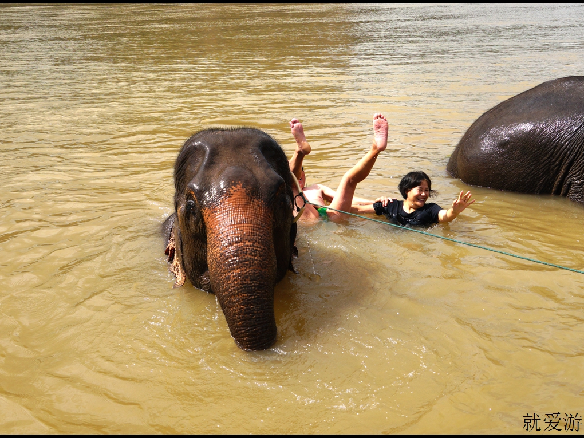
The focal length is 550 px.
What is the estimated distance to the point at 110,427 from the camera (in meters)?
2.60

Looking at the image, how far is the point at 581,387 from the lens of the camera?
8.98 feet

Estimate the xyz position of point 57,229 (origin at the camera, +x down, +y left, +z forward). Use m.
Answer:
(0.10, 2.13, 4.98)

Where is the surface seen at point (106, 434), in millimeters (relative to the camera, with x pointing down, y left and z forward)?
(1007, 869, 2561)

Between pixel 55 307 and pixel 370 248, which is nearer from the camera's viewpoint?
pixel 55 307

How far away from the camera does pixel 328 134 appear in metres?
7.91

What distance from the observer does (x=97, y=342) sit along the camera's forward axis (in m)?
3.29

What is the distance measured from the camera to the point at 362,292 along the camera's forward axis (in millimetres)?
3811

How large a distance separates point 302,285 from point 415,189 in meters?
1.73

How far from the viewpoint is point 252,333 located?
2957mm

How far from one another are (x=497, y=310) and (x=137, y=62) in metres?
12.8

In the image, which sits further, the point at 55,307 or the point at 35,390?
the point at 55,307

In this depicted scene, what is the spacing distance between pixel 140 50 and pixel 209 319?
14411mm

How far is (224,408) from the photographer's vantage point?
2.69 m

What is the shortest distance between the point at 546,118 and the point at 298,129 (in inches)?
102

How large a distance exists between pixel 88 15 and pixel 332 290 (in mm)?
26677

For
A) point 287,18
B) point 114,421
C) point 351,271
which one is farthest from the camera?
point 287,18

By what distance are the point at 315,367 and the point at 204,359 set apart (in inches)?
24.9

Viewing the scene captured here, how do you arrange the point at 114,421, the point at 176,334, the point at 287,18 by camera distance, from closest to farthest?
the point at 114,421 < the point at 176,334 < the point at 287,18

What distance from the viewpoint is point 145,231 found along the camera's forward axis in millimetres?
4996

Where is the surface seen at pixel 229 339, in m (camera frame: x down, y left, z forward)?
(0.71, 0.37, 3.23)

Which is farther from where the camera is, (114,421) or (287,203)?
(287,203)

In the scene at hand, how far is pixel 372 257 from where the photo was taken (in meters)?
4.41
